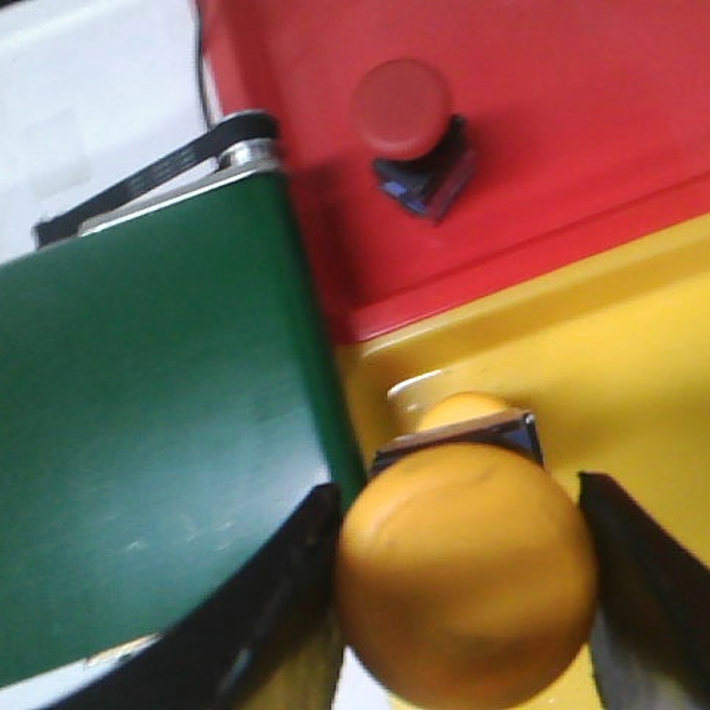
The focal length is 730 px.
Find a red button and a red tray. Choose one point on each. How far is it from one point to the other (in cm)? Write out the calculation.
Red button: at (403, 96), depth ~ 27.3 cm
Red tray: at (629, 117), depth ~ 34.0 cm
Offset across the image ~ 10.1 cm
Depth offset = 34.0 - 27.3 = 6.7 cm
Distance = sqrt(offset across the image**2 + depth offset**2) = sqrt(10.1**2 + 6.7**2) = 12.1 cm
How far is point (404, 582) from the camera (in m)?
0.093
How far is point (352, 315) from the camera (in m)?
0.310
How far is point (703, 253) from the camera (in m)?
0.308
